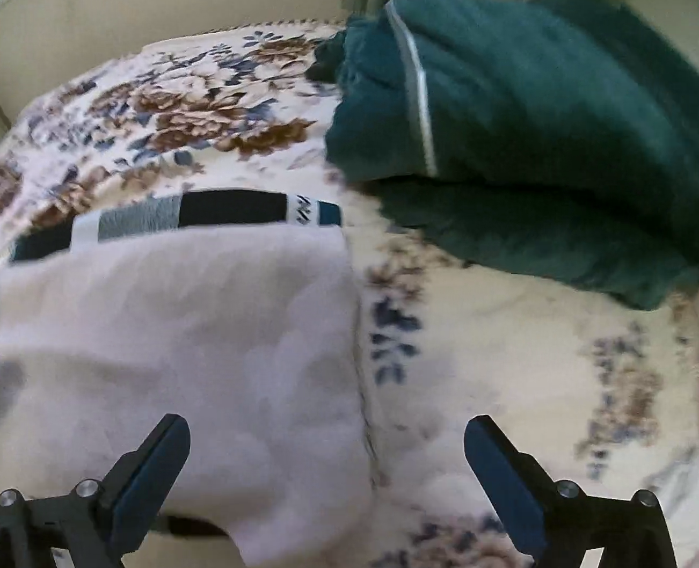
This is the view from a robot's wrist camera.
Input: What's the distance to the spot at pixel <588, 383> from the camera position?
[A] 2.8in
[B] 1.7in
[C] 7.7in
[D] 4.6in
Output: [C]
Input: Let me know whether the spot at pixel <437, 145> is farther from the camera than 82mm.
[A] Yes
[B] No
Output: [A]
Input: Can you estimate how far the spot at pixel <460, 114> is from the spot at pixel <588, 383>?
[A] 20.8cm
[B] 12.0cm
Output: [A]
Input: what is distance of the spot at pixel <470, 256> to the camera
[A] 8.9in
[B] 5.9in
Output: [A]
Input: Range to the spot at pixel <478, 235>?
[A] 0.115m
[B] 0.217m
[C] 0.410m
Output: [B]
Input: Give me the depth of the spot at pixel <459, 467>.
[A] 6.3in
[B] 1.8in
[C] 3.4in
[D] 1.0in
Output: [A]
